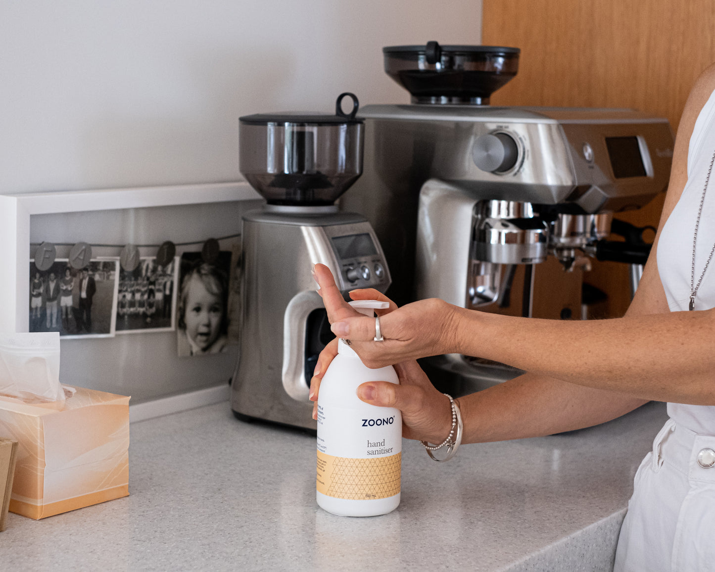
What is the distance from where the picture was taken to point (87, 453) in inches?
34.3

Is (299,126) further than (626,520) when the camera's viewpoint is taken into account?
Yes

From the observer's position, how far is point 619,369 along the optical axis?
2.31 feet

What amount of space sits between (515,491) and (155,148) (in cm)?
71

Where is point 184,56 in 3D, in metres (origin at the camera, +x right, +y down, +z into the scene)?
(-0.26, -0.35, 1.23)

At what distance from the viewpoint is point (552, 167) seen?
3.61 feet

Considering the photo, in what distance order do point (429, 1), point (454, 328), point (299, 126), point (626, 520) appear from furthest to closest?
1. point (429, 1)
2. point (299, 126)
3. point (626, 520)
4. point (454, 328)

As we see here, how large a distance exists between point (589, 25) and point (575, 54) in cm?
6

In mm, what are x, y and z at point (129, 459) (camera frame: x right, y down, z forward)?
(-286, 218, 1023)

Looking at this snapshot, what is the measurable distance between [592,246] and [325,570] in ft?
2.23

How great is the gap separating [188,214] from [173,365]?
0.24 meters

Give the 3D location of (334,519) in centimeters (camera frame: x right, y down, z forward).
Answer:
(-2, 25, 86)

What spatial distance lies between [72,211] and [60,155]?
8 centimetres

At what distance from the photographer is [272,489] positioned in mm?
948

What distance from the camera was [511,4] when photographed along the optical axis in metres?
1.68

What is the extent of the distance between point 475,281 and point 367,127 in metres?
0.31

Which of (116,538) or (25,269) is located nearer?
(116,538)

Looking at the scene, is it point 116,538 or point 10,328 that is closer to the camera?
point 116,538

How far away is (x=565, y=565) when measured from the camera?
2.74ft

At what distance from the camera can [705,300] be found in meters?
0.82

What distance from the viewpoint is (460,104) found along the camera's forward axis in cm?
130

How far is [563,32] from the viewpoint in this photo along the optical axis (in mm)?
1608

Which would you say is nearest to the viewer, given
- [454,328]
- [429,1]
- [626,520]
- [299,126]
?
[454,328]
